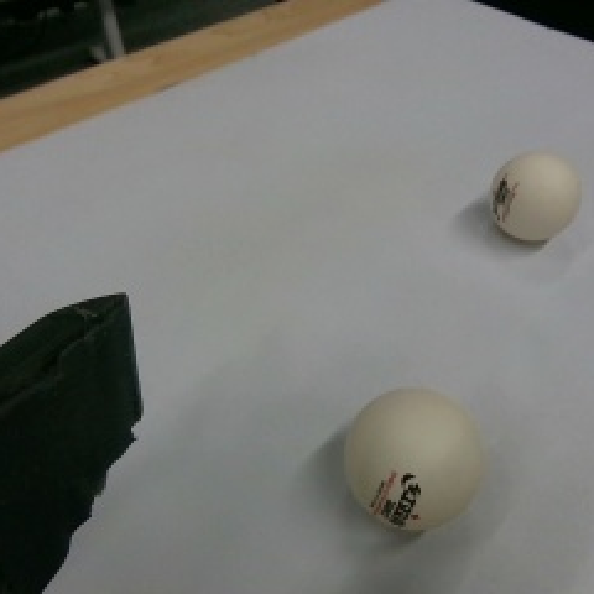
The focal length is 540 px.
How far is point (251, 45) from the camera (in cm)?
42.9
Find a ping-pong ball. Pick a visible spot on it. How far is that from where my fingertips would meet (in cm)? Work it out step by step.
Where the fingertips would meet: pixel (397, 333), depth ~ 11.4 cm
Ping-pong ball: pixel (414, 464), depth ~ 13.8 cm
Ahead = object depth - fingertip depth = 13.8 - 11.4 = 2.4 cm
Right of the fingertips ~ 0.7 cm
Down from the fingertips ~ 3.5 cm
Total distance = sqrt(ahead**2 + right**2 + down**2) = sqrt(2.4**2 + 0.7**2 + 3.5**2) = 4.3 cm
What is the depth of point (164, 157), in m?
0.284
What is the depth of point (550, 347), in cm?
21.2
